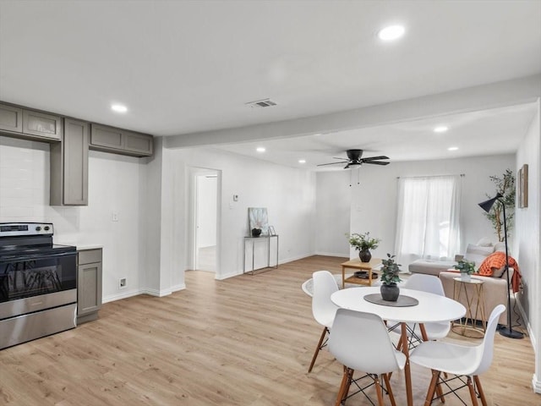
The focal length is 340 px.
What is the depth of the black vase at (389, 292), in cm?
265.2
